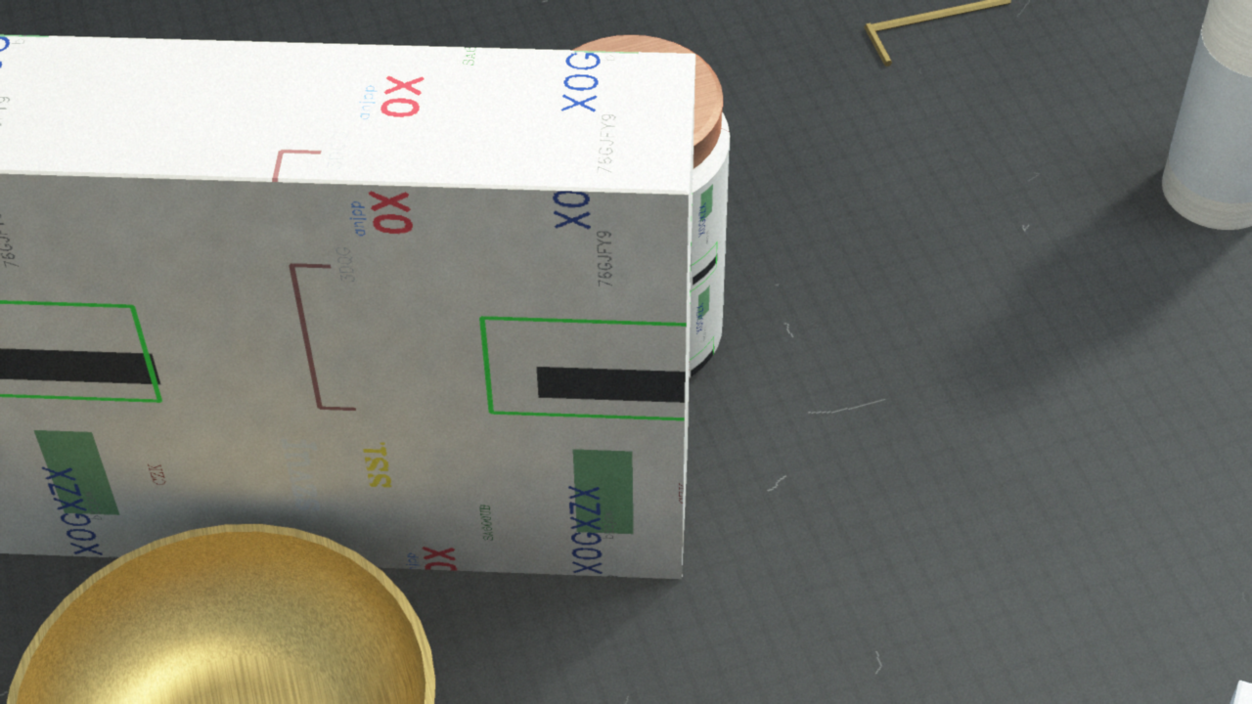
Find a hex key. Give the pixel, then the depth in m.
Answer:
(922, 19), 0.902 m

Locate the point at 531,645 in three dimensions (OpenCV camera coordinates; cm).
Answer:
(-3.2, 9.9, 70.8)

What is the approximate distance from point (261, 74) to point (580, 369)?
12.8cm

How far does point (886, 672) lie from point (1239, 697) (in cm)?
25.0

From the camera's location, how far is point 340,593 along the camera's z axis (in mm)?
696

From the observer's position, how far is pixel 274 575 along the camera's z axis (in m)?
0.701

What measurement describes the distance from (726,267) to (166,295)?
0.857 ft

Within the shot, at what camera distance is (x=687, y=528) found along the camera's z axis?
0.738 m

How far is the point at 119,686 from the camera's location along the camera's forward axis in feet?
2.258

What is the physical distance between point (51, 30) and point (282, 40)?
3.96 inches

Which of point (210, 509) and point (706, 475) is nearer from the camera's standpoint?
point (210, 509)

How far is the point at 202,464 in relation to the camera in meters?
0.686

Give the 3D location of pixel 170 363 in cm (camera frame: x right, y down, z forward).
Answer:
(-14.0, 0.3, 64.6)

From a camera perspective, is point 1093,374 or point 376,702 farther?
point 1093,374

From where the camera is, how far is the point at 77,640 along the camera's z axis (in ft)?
2.236

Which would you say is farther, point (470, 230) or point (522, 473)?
point (522, 473)

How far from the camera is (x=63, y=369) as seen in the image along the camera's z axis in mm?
651

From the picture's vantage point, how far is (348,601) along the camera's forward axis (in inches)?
27.35
